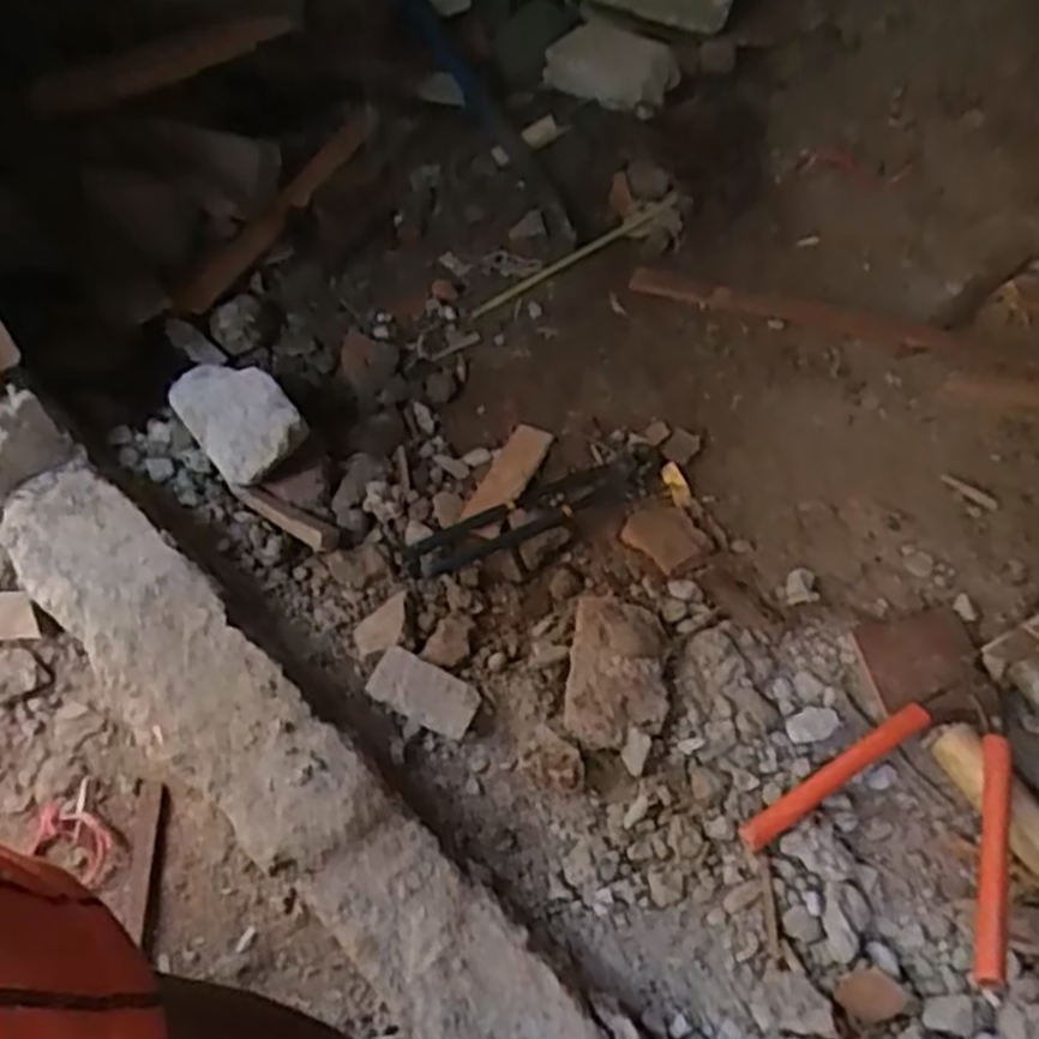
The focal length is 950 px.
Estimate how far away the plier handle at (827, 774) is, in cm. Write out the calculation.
Opposite edges: (743, 843), (924, 710)
Real size across the line of sight ≈ 14.8 cm
Apparent size = √((924 − 743)² + (843 − 710)²) = 225 px
Distance = focal length × real size / apparent size = 950 × 14.8 / 225 = 62.5 cm
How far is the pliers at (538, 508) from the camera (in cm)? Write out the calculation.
Opposite edges: (408, 568), (660, 459)
Real size across the line of sight ≈ 21.8 cm
Apparent size = √((660 − 408)² + (568 − 459)²) = 275 px
Distance = focal length × real size / apparent size = 950 × 21.8 / 275 = 75.3 cm
